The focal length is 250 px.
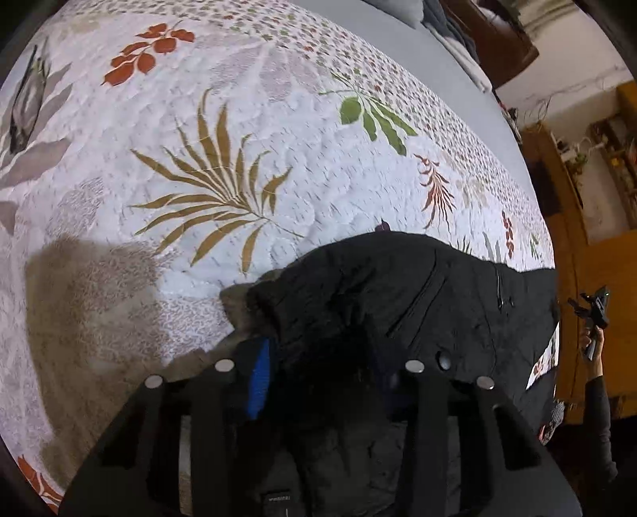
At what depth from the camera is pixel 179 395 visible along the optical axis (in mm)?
61

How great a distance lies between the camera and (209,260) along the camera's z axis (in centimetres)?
10.6

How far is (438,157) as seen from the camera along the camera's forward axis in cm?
27.5

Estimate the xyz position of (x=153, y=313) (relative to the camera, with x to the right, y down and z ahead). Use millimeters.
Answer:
(-72, 23, 86)

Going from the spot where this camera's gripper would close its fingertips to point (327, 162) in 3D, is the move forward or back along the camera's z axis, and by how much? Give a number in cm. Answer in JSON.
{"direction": "forward", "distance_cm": 3.0}

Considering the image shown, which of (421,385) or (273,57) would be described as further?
(273,57)

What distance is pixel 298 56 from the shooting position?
17.5 cm

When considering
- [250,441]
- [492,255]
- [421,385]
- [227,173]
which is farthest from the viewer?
[492,255]

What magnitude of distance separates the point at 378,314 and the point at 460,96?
0.65 metres

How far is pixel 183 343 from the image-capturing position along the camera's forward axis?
3.53 inches

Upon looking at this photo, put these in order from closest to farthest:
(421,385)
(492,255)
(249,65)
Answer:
(421,385) < (249,65) < (492,255)

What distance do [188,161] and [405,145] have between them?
216 mm

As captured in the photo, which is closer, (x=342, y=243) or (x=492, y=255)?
(x=342, y=243)

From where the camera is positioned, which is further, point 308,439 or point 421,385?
point 308,439

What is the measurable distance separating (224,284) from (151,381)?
5.8 centimetres

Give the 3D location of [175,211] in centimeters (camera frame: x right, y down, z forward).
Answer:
(-7.0, -2.4, 10.1)

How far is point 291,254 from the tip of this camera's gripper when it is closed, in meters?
0.04

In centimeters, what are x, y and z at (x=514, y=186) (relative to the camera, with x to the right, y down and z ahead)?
(54.5, -21.1, 49.6)

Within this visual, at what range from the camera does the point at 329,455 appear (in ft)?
0.31

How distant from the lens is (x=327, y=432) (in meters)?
0.10

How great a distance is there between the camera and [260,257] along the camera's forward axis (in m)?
0.12

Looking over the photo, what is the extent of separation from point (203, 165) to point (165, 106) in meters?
0.05

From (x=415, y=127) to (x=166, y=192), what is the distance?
0.948ft

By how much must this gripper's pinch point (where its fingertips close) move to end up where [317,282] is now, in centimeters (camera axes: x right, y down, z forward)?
(-0.2, -2.3, 0.2)

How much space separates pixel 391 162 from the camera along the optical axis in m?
0.21

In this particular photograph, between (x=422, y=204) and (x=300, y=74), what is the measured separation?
170 mm

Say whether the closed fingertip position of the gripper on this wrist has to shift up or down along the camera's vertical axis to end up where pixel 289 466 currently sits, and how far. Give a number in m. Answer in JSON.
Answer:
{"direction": "down", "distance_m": 0.070}
